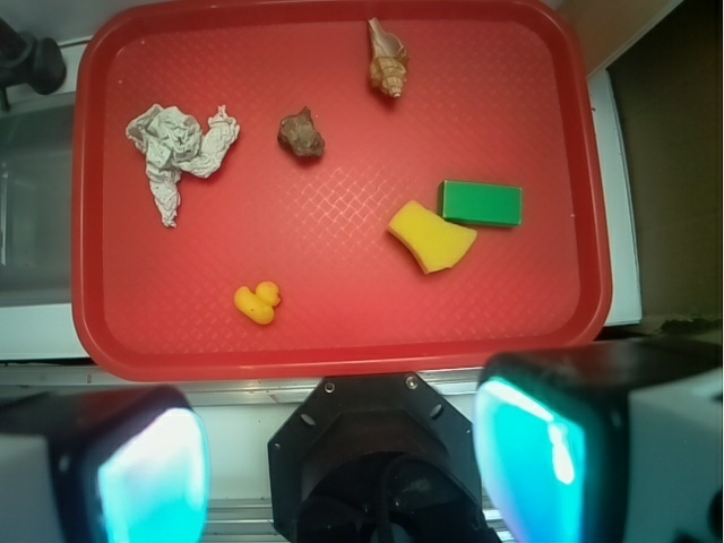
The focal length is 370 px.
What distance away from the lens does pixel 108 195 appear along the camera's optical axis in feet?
0.925

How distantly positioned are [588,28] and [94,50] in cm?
39.8

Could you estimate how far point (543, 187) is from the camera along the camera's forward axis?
0.294m

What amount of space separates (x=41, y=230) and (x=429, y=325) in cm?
31.6

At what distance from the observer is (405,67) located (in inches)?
10.92

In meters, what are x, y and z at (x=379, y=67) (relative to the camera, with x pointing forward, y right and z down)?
(0.271, 0.026, -0.155)

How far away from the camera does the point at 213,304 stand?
28.0cm

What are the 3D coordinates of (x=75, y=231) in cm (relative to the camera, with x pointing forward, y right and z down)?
(26.7, -20.0, -3.4)

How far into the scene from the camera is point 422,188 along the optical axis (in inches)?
11.43

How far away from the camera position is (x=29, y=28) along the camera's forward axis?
274mm

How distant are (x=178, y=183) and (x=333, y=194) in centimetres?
12.0

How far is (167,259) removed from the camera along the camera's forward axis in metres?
0.281

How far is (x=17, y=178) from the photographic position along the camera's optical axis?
28.3cm

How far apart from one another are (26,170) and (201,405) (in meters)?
0.240

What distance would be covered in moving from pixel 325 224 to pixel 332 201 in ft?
0.060

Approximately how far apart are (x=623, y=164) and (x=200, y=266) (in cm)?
35.6

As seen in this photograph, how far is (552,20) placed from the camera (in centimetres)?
29.0

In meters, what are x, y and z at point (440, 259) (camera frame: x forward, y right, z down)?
(0.259, 0.067, -0.012)
